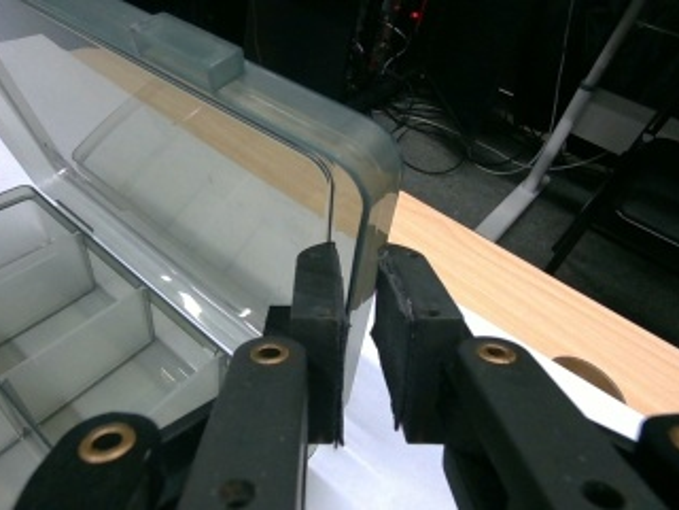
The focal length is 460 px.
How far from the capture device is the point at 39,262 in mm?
202

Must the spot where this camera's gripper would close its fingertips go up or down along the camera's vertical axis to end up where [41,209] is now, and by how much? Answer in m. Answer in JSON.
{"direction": "up", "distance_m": 0.030}

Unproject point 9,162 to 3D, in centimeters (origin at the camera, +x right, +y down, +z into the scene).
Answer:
(-22.3, -6.2, 29.9)

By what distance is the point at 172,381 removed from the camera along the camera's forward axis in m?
0.212

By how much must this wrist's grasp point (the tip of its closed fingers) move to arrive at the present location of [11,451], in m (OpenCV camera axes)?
(-0.135, 0.072, 0.064)

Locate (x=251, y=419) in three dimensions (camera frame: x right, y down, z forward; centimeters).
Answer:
(-1.1, 2.0, 5.6)

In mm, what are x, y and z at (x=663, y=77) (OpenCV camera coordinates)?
(904, -496, 1327)

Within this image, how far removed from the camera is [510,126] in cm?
181.1

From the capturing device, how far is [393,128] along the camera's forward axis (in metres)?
1.740

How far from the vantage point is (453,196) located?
4.941 ft

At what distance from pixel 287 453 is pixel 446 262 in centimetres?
30.1

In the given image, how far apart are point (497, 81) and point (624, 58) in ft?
1.376

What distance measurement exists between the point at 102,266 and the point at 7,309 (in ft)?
0.144

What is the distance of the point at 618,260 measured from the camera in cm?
145.4

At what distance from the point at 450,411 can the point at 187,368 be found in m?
0.171

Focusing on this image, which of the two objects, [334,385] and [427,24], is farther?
[427,24]

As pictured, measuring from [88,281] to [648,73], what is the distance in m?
1.564

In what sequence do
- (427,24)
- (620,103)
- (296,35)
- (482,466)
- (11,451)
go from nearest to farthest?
(482,466) < (11,451) < (620,103) < (296,35) < (427,24)

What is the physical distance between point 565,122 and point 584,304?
4.016 feet

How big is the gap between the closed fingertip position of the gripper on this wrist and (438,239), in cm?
25.5

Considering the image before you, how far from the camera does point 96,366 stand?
197mm

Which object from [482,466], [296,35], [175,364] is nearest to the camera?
[482,466]

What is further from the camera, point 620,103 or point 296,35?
point 296,35

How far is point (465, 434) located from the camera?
2.85 inches

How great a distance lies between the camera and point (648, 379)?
0.298m

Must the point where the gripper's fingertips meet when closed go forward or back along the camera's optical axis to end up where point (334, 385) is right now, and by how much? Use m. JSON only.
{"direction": "back", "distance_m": 0.035}

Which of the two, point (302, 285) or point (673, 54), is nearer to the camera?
point (302, 285)
